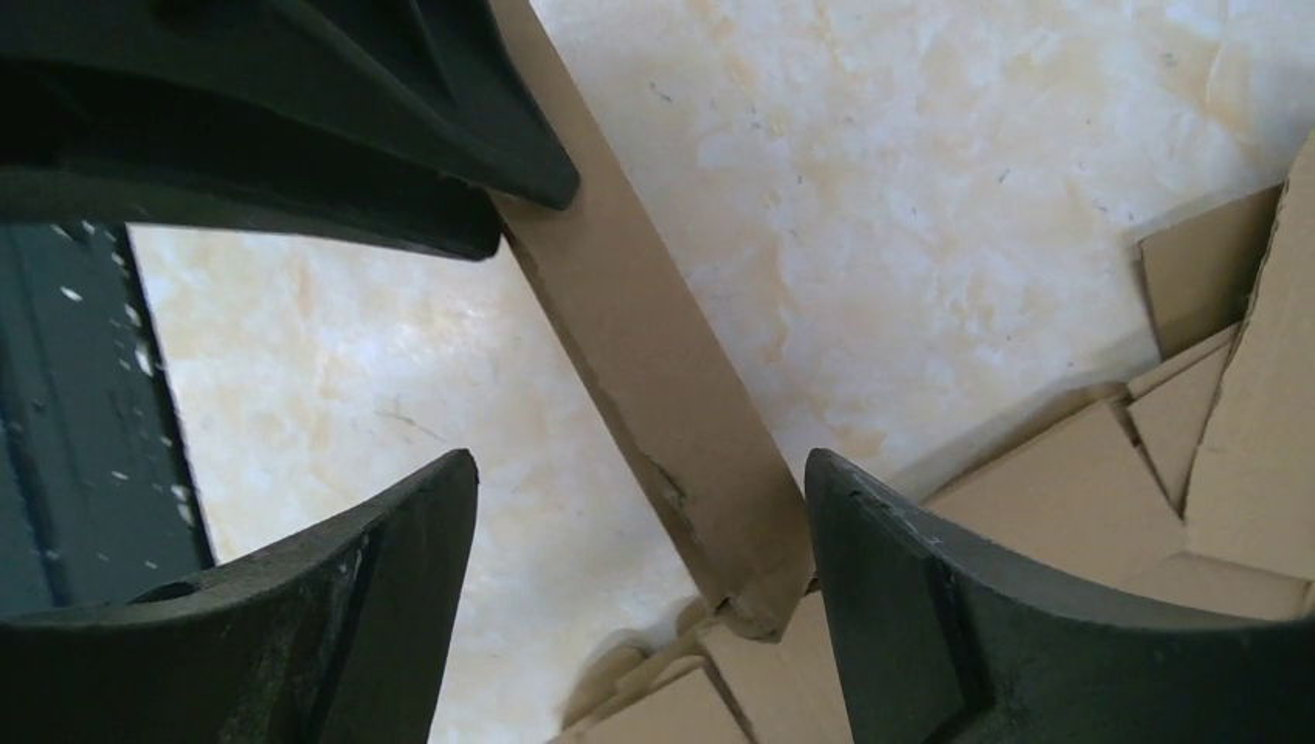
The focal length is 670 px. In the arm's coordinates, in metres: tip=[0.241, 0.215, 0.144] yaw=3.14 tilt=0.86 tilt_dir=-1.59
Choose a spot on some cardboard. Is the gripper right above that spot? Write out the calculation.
Cardboard: at (631, 326)
Going straight down, the gripper lands at: (640, 468)
Error right in the picture ~ -0.002 m
Error up in the picture ~ 0.031 m
Picture right, in the arm's axes = (cos(yaw), sin(yaw)) = (cos(3.14), sin(3.14)) = (-1.000, 0.002)
Picture up, in the arm's axes = (-sin(yaw), cos(yaw)) = (-0.002, -1.000)
Move = error right * picture right + error up * picture up = -0.002 * (-1.000, 0.002) + 0.031 * (-0.002, -1.000) = (0.002, -0.031) m
Target = tip + move = (0.241, 0.215) + (0.002, -0.031) = (0.243, 0.184) m
Length of the move = sqrt(0.002**2 + (-0.031)**2) = 0.031 m
Lined up (within 0.02 m)? 0.031 >= 0.02, so no
